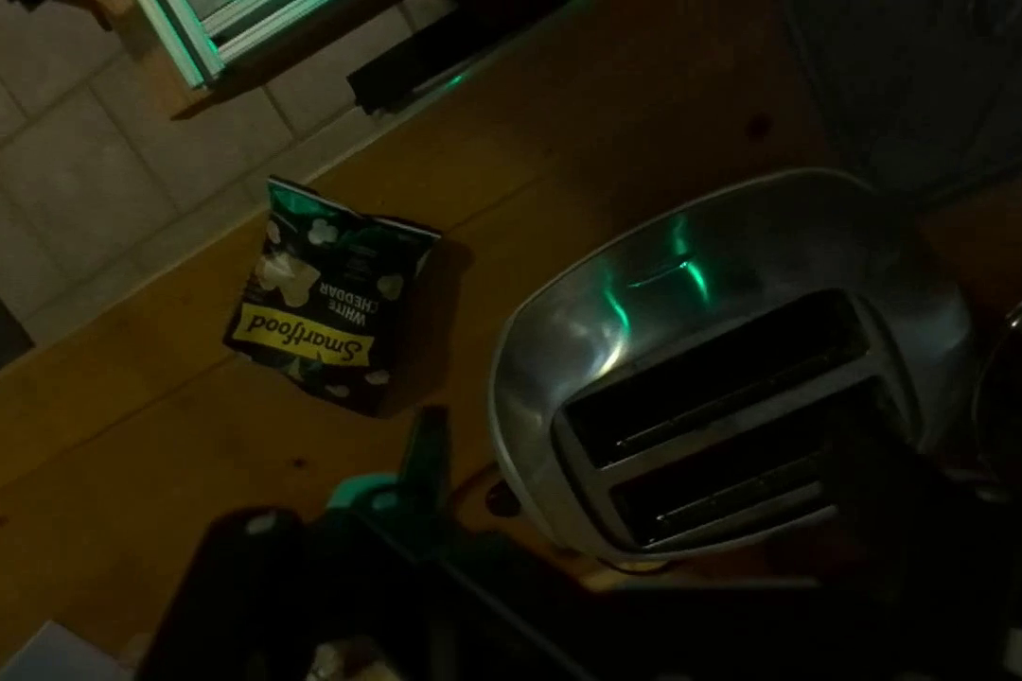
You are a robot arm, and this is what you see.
If the arm slides the toaster to the left in the image, does that move it away from or toward the black packet seen at (340, 263)?
toward
If the toaster were knocked directly away from the black packet seen at (340, 263), would it slide toward the right or left edge of the picture?
right
If someone said the black packet seen at (340, 263) is nearer the camera than the toaster, would they be right or wrong?
wrong
